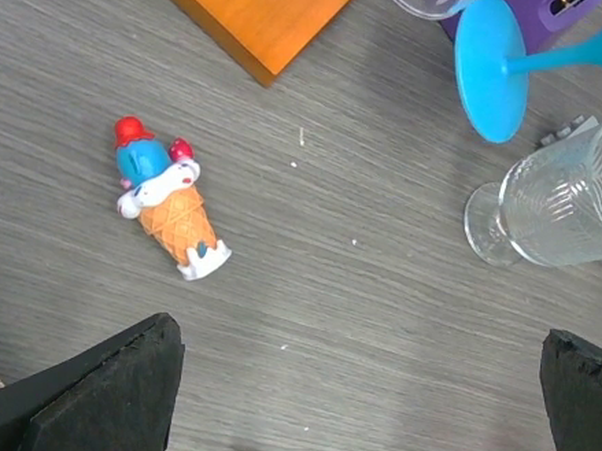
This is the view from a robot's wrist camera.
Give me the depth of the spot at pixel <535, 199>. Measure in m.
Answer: 0.300 meters
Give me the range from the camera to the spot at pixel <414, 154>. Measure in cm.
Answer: 36.9 centimeters
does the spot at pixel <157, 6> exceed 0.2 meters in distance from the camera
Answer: Yes
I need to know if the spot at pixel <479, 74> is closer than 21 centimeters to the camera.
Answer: No
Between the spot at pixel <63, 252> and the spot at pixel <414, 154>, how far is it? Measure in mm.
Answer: 206 millimeters
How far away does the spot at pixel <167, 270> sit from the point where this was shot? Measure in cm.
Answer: 30.9 centimeters
